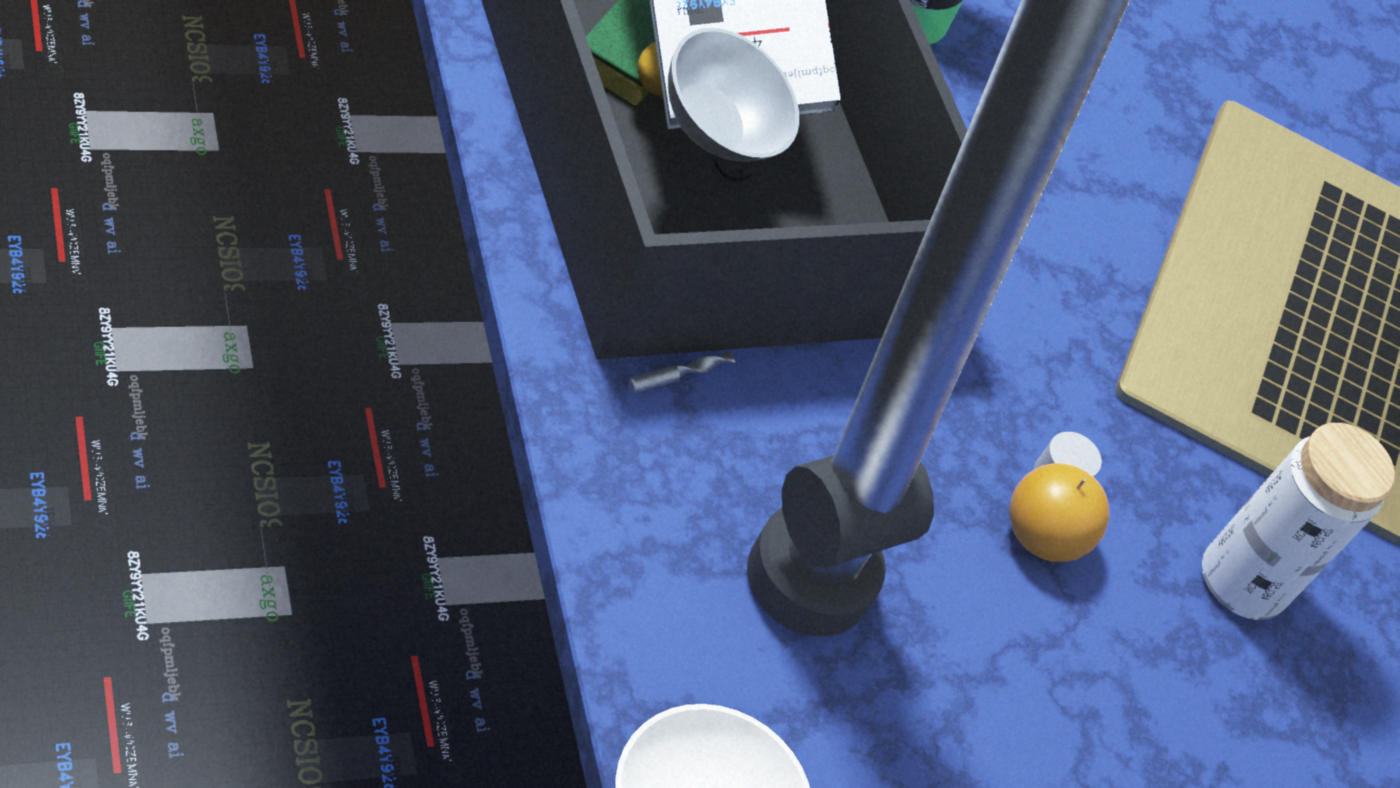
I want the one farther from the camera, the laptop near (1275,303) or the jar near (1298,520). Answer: The laptop.
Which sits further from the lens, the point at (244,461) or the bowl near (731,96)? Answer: The point at (244,461).
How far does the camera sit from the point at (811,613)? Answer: 1.43 meters.
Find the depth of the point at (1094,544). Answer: 1.52 meters.
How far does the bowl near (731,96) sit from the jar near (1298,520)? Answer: 0.47 meters.
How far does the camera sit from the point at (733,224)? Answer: 1.63 meters.
